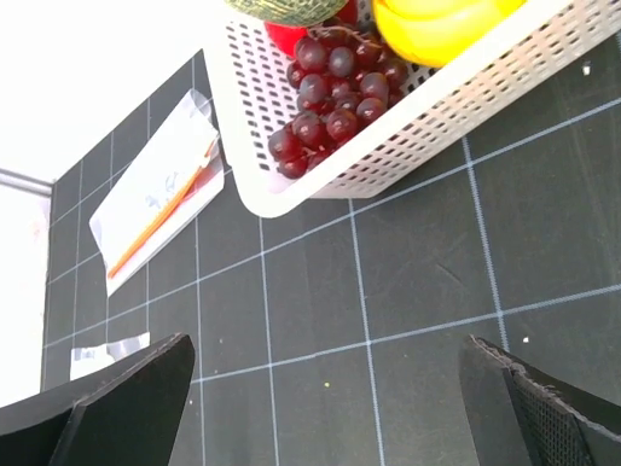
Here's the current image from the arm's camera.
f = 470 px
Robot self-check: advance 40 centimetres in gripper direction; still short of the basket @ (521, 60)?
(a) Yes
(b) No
b
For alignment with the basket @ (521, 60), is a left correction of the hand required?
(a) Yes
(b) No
b
